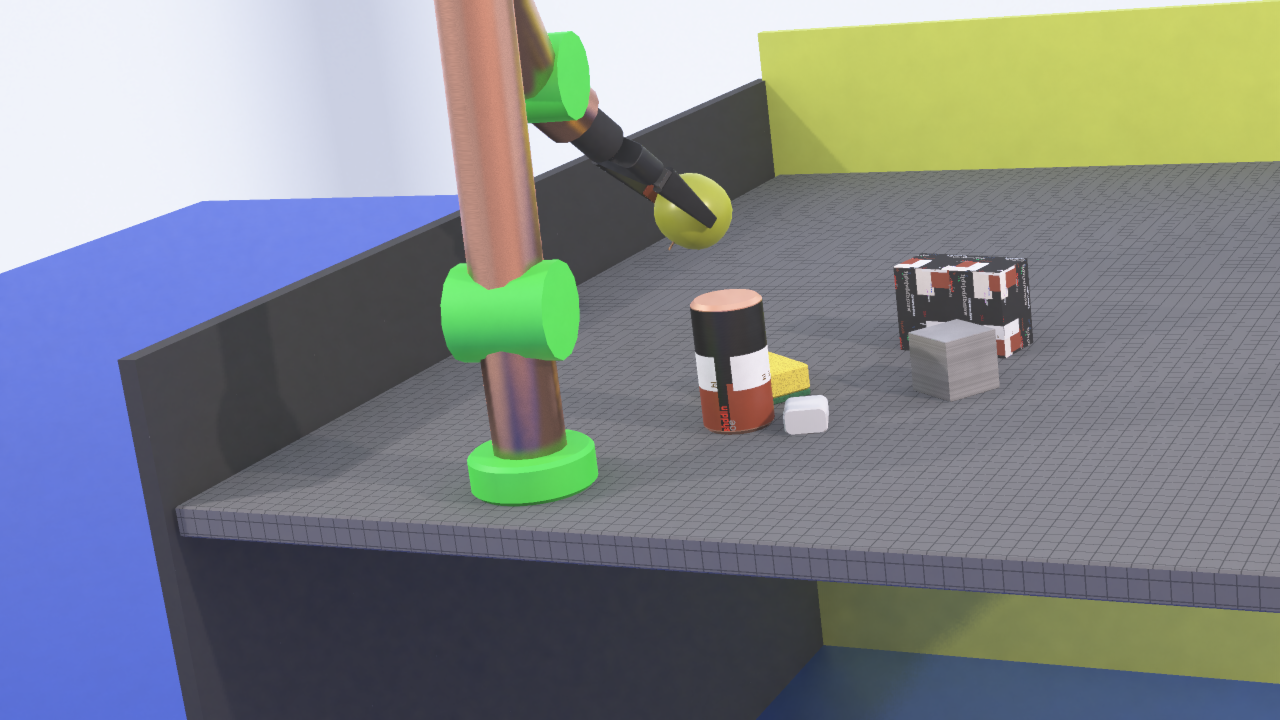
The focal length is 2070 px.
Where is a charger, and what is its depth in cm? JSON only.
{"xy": [806, 415], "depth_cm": 185.6}
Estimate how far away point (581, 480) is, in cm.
177.5
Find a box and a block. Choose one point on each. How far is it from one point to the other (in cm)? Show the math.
Box: at (966, 296), depth: about 202.3 cm
Block: at (954, 360), depth: about 189.6 cm
Gap across the image: about 7.0 cm
Depth gap = 202.3 - 189.6 = 12.7 cm
Total distance = sqrt(gap across the image^2 + depth gap^2) = sqrt(7.0^2 + 12.7^2) = 14.5 cm
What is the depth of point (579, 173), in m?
2.552
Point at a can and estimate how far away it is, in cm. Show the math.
Pixel: (732, 361)
Edges: (724, 290), (740, 433)
Size in pixels = sqrt((740 - 724)^2 + (433 - 290)^2) = 144 px
Actual size: about 13.1 cm
Distance from the camera = focal length * actual size / size in pixels = 2070 * 13.1 / 144 = 188.3 cm
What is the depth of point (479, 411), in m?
2.058
